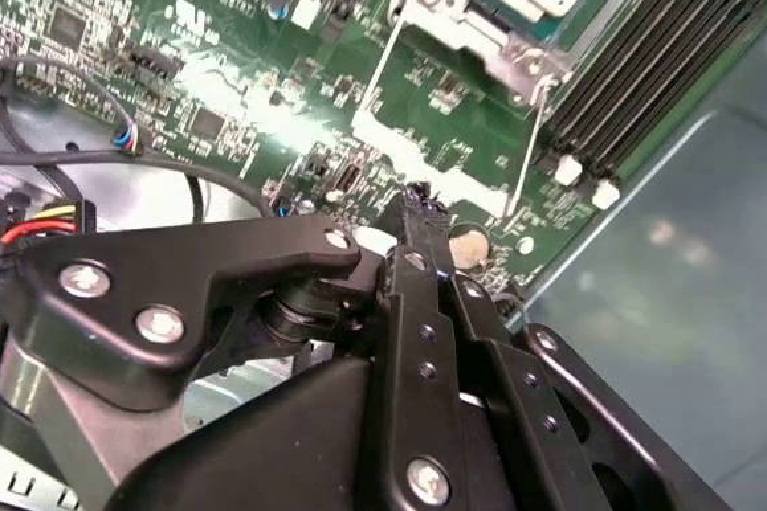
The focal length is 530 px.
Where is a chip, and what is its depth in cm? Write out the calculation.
Location: (66, 28)
Endpoints: (62, 44), (72, 13)
Apparent size = √((72 - 62)² + (44 - 13)²) = 33 px
Physical size ≈ 1.2 cm
Distance = focal length · physical size / apparent size = 530 · 1.2 / 33 = 19.3 cm
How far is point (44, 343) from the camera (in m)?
0.066
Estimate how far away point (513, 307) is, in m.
0.248
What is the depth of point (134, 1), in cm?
18.7
